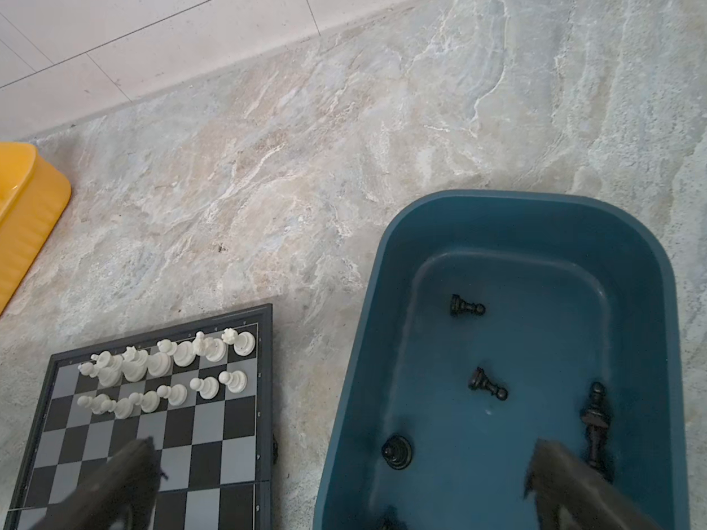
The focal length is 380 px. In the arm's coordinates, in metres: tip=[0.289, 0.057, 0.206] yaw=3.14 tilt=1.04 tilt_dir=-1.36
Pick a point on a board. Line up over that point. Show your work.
Board: pixel (212, 436)
Where the gripper would land: (436, 477)
Offset right in the picture ≈ -0.165 m
Offset up in the picture ≈ 0.029 m
Picture right, in the arm's axes = (cos(yaw), sin(yaw)) = (cos(3.14), sin(3.14)) = (-1.000, 0.002)
Picture up, in the arm's axes = (-sin(yaw), cos(yaw)) = (-0.002, -1.000)
Move = offset right × picture right + offset up × picture up = -0.165 × (-1.000, 0.002) + 0.029 × (-0.002, -1.000) = (0.165, -0.029) m
Target = tip + move = (0.289, 0.057) + (0.165, -0.029) = (0.454, 0.028) m
Length of the move = √(0.165² + (-0.029)²) = 0.168 m
Already lined up (within 0.02 m)? 0.168 ≥ 0.02, so no
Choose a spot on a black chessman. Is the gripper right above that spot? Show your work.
Black chessman: pixel (479, 382)
Where the gripper would land: (436, 477)
Offset right in the picture ≈ 0.037 m
Offset up in the picture ≈ 0.052 m
Picture right, in the arm's axes = (cos(yaw), sin(yaw)) = (cos(3.14), sin(3.14)) = (-1.000, 0.002)
Picture up, in the arm's axes = (-sin(yaw), cos(yaw)) = (-0.002, -1.000)
Move = offset right × picture right + offset up × picture up = 0.037 × (-1.000, 0.002) + 0.052 × (-0.002, -1.000) = (-0.037, -0.052) m
Target = tip + move = (0.289, 0.057) + (-0.037, -0.052) = (0.252, 0.005) m
Length of the move = √((-0.037)² + (-0.052)²) = 0.064 m
Lined up (within 0.02 m)? 0.064 ≥ 0.02, so no
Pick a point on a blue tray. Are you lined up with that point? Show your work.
Blue tray: pixel (566, 269)
Where the gripper would land: (436, 477)
Offset right in the picture ≈ 0.111 m
Offset up in the picture ≈ 0.122 m
Picture right, in the arm's axes = (cos(yaw), sin(yaw)) = (cos(3.14), sin(3.14)) = (-1.000, 0.002)
Picture up, in the arm's axes = (-sin(yaw), cos(yaw)) = (-0.002, -1.000)
Move = offset right × picture right + offset up × picture up = 0.111 × (-1.000, 0.002) + 0.122 × (-0.002, -1.000) = (-0.111, -0.122) m
Target = tip + move = (0.289, 0.057) + (-0.111, -0.122) = (0.178, -0.065) m
Length of the move = √((-0.111)² + (-0.122)²) = 0.165 m
Lined up (within 0.02 m)? 0.165 ≥ 0.02, so no
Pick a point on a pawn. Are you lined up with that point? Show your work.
Pawn: pixel (201, 384)
Where the gripper would land: (436, 477)
Offset right in the picture ≈ -0.172 m
Offset up in the picture ≈ 0.063 m
Picture right, in the arm's axes = (cos(yaw), sin(yaw)) = (cos(3.14), sin(3.14)) = (-1.000, 0.002)
Picture up, in the arm's axes = (-sin(yaw), cos(yaw)) = (-0.002, -1.000)
Move = offset right × picture right + offset up × picture up = -0.172 × (-1.000, 0.002) + 0.063 × (-0.002, -1.000) = (0.172, -0.063) m
Target = tip + move = (0.289, 0.057) + (0.172, -0.063) = (0.461, -0.006) m
Length of the move = √(0.172² + (-0.063)²) = 0.183 m
Lined up (within 0.02 m)? 0.183 ≥ 0.02, so no
